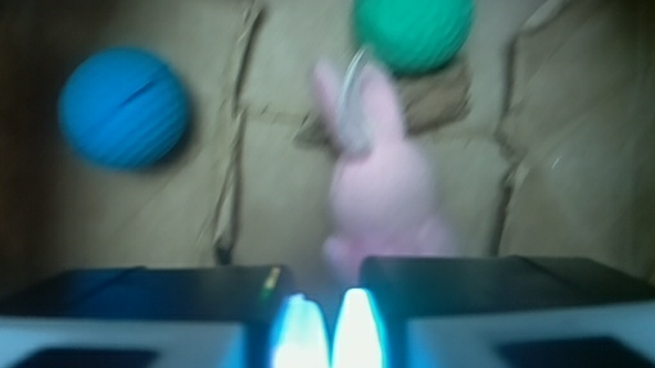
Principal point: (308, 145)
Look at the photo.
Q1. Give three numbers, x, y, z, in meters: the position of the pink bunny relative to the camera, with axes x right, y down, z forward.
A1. 0.023, 0.012, 0.132

